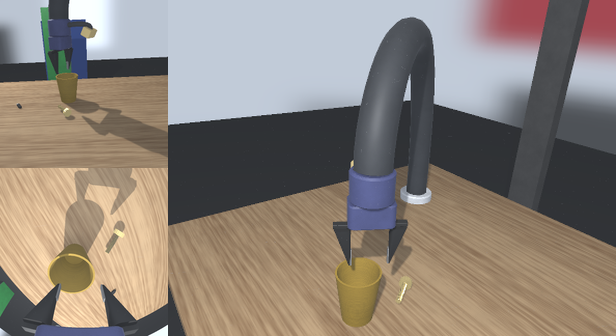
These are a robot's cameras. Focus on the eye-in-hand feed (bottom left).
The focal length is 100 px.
Query: The surface at (x=8, y=213) — depth?
(a) 38.9 centimeters (b) 19.1 centimeters
Result: b
Query: Tell me how much more distant the surface at (x=74, y=315) is than the plug at (x=113, y=291).
(a) 2.5 centimeters (b) 4.9 centimeters
Result: b
Query: What's the distance to the cup at (x=72, y=270) from the camera position?
(a) 39.1 centimeters (b) 21.7 centimeters (c) 70.7 centimeters (d) 12.0 centimeters
Result: b
Query: The bolt at (x=112, y=243) and the surface at (x=72, y=287): which one is nearer to the camera?
(a) the surface at (x=72, y=287) (b) the bolt at (x=112, y=243)
Result: a
Query: Could you work out the distance between the bolt at (x=112, y=243) and the surface at (x=141, y=305)?
(a) 9.6 centimeters (b) 54.0 centimeters (c) 17.0 centimeters (d) 30.3 centimeters
Result: d
Query: Where along the depth axis is the surface at (x=104, y=232), counting from the camera?
(a) 21.6 centimeters (b) 44.3 centimeters (c) 10.6 centimeters (d) 90.6 centimeters
Result: a
Query: camera-to-surface at (x=141, y=305) minus camera-to-surface at (x=82, y=194)?
(a) 5.0 centimeters (b) 8.0 centimeters (c) 12.8 centimeters
Result: c
